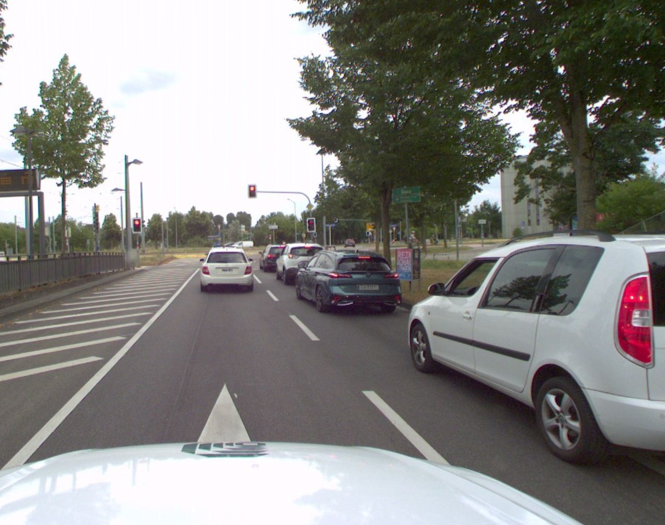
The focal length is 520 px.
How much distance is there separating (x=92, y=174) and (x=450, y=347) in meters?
16.4

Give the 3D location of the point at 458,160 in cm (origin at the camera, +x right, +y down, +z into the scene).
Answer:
(383, -328, 1805)

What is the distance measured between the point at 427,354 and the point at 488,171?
12.1 meters

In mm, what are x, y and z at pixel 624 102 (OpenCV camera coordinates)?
(5201, -2947, 10988)

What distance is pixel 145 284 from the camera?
19454mm

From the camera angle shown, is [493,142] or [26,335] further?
[493,142]

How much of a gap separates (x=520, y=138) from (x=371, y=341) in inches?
495

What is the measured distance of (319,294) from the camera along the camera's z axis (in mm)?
11915

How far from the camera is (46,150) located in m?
16.7

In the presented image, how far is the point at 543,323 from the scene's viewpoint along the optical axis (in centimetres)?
439

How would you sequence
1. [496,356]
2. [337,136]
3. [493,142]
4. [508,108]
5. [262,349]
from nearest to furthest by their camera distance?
[496,356] → [262,349] → [508,108] → [493,142] → [337,136]

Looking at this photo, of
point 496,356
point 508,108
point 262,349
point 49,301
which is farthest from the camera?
point 49,301

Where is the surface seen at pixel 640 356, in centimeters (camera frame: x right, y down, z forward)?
(184, 57, 376)

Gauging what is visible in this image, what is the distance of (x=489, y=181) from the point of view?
19691 millimetres

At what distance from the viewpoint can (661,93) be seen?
1044 centimetres

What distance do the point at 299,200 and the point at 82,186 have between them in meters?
20.1

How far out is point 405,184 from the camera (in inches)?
687

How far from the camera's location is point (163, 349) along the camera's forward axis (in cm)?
731

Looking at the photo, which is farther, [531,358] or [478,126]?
[478,126]

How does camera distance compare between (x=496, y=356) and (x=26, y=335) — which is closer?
(x=496, y=356)

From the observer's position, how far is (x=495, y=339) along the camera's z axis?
501 cm

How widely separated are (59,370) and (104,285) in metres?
13.1

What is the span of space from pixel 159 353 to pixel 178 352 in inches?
11.2
